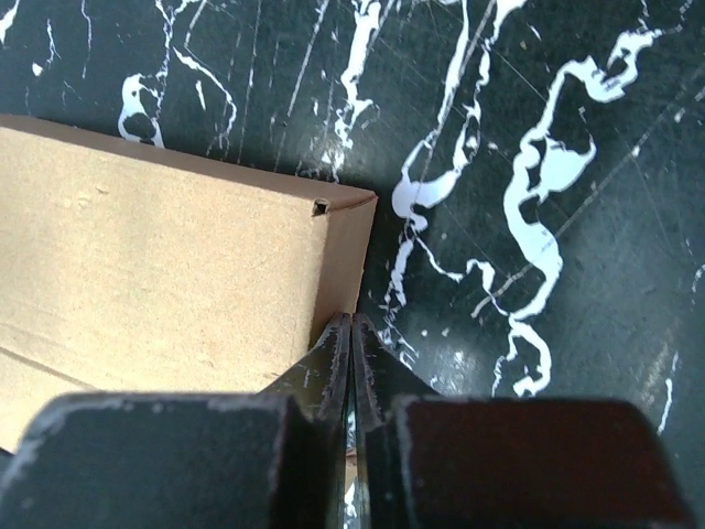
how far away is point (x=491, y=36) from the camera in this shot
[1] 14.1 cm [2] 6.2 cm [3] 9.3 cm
1
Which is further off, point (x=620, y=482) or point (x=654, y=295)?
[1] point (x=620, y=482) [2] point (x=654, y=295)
2
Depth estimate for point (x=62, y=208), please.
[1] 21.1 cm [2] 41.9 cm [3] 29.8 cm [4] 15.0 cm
4
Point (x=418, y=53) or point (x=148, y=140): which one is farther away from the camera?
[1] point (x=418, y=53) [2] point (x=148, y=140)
2
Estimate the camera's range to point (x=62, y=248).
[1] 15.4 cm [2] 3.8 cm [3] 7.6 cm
1
